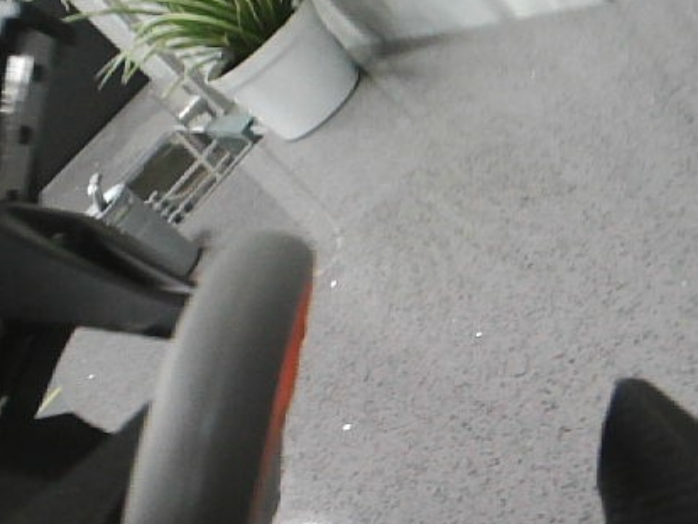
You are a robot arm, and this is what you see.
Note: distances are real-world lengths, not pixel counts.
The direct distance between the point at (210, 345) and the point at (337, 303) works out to 65cm.
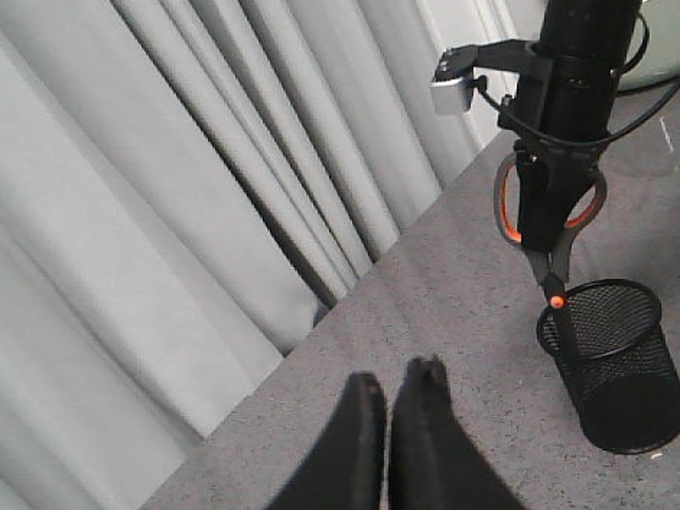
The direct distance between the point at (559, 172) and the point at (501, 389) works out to 26cm.
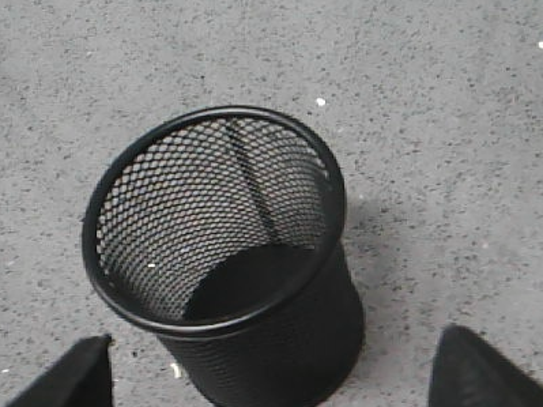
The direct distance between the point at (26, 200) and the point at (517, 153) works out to 26cm.
